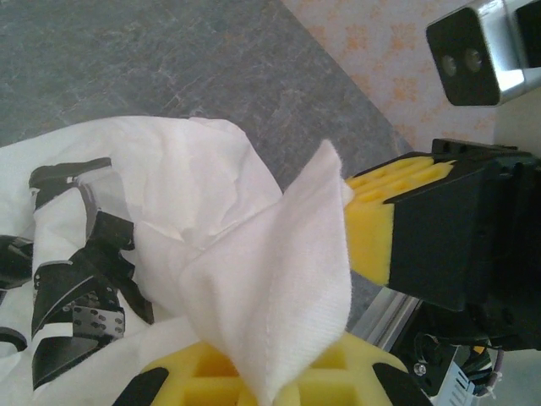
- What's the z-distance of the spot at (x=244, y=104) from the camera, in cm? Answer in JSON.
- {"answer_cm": 47.9}
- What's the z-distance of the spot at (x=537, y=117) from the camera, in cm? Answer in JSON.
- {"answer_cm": 12.9}
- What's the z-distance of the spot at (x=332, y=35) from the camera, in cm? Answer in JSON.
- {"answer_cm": 69.0}
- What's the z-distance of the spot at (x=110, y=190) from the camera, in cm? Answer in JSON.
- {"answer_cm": 27.0}
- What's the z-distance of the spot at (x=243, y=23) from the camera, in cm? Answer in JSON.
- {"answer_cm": 57.2}
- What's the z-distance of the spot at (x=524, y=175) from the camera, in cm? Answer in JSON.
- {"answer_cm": 12.0}
